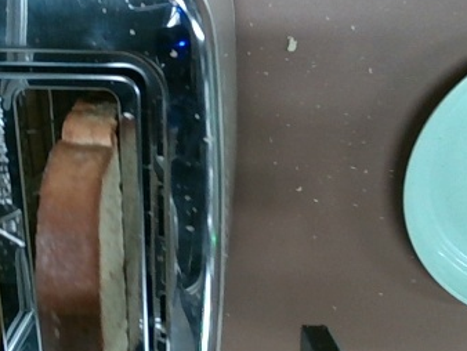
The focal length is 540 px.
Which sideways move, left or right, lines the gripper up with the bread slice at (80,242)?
left

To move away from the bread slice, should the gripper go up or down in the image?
down

